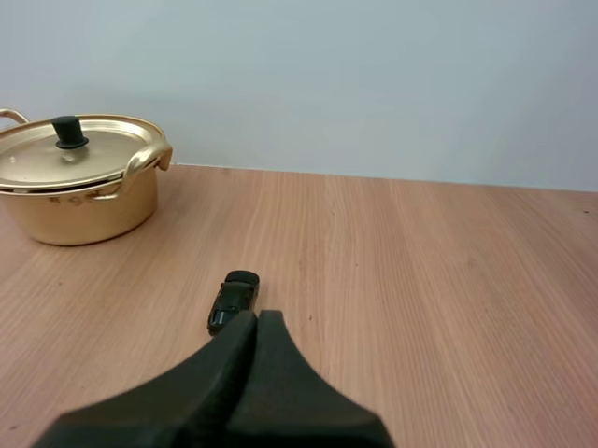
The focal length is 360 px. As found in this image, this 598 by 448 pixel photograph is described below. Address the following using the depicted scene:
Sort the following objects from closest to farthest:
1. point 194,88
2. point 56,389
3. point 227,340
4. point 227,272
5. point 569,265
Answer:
point 227,340 < point 56,389 < point 227,272 < point 569,265 < point 194,88

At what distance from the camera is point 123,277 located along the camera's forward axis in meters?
0.310

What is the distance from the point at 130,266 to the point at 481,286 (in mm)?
314

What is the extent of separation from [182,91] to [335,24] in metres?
0.194

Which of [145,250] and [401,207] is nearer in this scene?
[145,250]

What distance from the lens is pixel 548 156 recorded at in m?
0.458

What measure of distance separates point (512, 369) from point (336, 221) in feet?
0.687

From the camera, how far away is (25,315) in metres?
0.272

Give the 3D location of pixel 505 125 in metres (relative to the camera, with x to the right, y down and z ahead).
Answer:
(0.250, -0.125, 0.438)

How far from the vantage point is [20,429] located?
0.206 m

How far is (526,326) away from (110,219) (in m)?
0.370

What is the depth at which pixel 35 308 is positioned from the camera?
0.911 ft

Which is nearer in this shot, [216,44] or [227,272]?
[227,272]

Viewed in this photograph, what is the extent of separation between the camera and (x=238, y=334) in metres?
0.094

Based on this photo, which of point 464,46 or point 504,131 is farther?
point 504,131

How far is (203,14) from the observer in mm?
385

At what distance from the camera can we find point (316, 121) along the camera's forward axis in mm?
448

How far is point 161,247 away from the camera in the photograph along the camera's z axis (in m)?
0.346

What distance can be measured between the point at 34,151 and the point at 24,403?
227 mm

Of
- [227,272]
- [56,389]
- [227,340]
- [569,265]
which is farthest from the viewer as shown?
[569,265]

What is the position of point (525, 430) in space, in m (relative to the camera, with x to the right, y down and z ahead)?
(0.136, 0.124, 0.218)

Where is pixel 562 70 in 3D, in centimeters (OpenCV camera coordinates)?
(29.2, -17.7, 40.2)

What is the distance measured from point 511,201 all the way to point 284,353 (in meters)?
0.456
